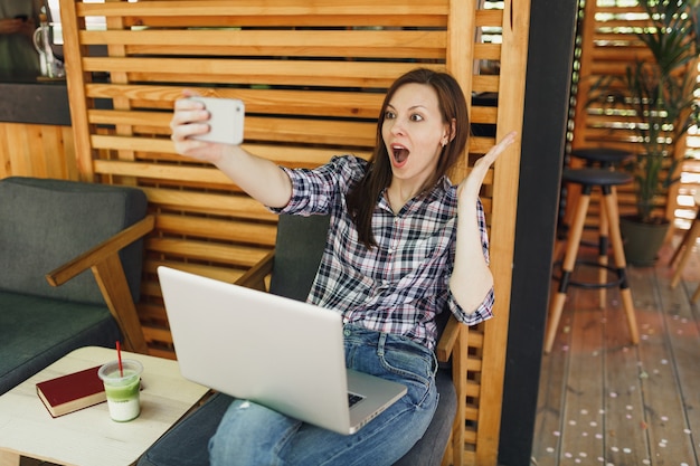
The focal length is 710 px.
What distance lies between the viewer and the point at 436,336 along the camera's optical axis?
1967 mm

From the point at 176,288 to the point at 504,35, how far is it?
1220mm

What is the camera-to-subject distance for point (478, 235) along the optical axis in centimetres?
176

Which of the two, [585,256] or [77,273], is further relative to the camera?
[585,256]

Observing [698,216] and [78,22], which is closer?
[78,22]

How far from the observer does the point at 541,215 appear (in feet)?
7.22

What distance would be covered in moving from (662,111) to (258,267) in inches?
128

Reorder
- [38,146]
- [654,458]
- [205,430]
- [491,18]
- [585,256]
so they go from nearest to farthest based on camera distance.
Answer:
1. [205,430]
2. [491,18]
3. [654,458]
4. [38,146]
5. [585,256]

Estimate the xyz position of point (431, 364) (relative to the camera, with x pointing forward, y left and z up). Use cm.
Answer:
(185, -21, -34)

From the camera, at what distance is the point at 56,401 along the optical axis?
1.74m

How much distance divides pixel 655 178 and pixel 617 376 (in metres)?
1.86

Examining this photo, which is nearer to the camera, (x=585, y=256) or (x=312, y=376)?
(x=312, y=376)

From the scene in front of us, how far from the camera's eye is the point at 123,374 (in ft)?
5.66

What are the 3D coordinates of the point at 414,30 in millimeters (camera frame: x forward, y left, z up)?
(2240, -203, 639)

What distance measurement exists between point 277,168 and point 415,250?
429 millimetres

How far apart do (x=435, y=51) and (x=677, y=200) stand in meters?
3.48

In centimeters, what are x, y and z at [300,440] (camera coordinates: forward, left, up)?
(155, 11, -45)

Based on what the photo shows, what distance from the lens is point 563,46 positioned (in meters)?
2.05

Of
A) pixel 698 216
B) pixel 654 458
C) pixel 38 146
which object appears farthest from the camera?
pixel 698 216

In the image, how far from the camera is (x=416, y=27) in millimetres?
2285

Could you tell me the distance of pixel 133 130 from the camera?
279cm

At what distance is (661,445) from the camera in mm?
2572

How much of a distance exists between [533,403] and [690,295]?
211cm
